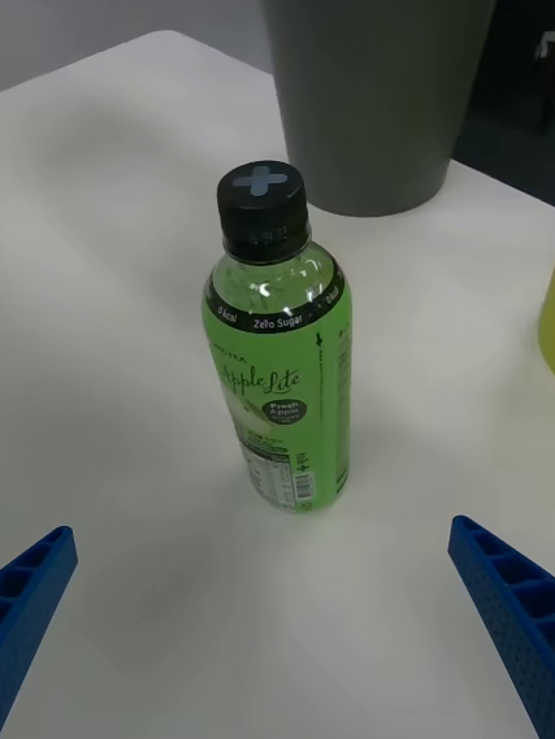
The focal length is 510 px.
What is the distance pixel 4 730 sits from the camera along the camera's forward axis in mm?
247

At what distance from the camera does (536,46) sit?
2322mm

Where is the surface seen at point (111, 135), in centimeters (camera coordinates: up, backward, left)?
(29.8, -65.1, 21.2)

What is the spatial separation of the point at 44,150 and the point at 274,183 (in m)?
0.599

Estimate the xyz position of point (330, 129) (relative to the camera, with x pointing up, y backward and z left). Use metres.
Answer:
(0.200, -0.432, -0.044)

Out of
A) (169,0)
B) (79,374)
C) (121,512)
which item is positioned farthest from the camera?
(169,0)

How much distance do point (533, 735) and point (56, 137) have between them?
76.1cm

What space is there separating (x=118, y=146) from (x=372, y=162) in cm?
34.7

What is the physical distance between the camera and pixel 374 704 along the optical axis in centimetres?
24.7

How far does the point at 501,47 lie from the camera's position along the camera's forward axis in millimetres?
2363

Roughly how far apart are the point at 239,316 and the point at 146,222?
0.378m

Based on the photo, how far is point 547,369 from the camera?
1.199 feet

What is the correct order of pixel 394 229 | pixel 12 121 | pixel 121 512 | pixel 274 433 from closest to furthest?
pixel 274 433, pixel 121 512, pixel 394 229, pixel 12 121

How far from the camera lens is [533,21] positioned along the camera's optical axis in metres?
2.451

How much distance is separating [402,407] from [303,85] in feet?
0.887

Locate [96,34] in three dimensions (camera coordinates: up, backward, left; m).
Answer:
(1.019, -1.559, 0.549)

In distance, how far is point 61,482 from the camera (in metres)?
0.340

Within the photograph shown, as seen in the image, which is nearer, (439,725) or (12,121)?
(439,725)

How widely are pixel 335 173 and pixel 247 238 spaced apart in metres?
0.327

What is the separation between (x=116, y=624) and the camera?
0.914 ft

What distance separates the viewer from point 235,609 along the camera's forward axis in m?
0.280

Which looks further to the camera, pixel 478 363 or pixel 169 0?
pixel 169 0

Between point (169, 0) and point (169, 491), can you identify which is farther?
point (169, 0)
